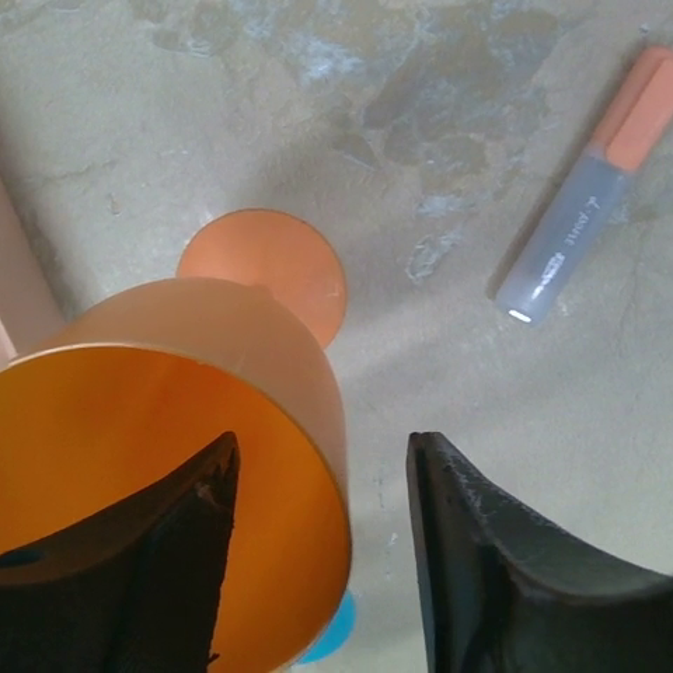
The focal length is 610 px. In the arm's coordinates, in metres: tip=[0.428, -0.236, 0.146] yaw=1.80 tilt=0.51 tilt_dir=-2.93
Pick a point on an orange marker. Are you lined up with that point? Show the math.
Orange marker: pixel (662, 76)
Going straight down, the gripper lands at: (346, 308)
Error right in the image ≈ 0.119 m
Error up in the image ≈ 0.096 m
Image right, in the arm's axes = (cos(yaw), sin(yaw)) = (cos(1.80), sin(1.80)) = (-0.227, 0.974)
Image up, in the arm's axes = (-sin(yaw), cos(yaw)) = (-0.974, -0.227)
Move = error right × image right + error up × image up = 0.119 × (-0.227, 0.974) + 0.096 × (-0.974, -0.227) = (-0.121, 0.094) m
New position = tip + move = (0.428, -0.236) + (-0.121, 0.094) = (0.307, -0.142) m
Distance to move = √((-0.121)² + 0.094²) = 0.153 m
Lined up (within 0.02 m)? 0.153 ≥ 0.02, so no
